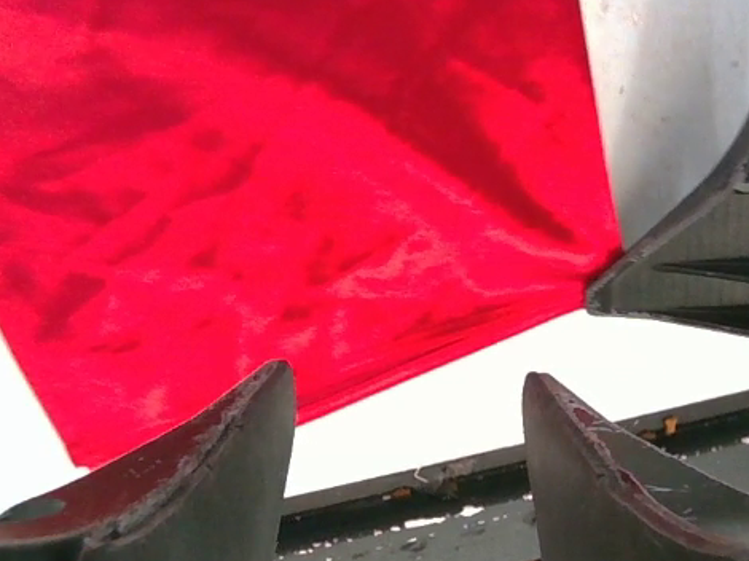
The red cloth at (241, 120) lies at roughly 24.9 centimeters from the camera.
In the photo, the red cloth at (241, 120) is found to the left of the gripper.
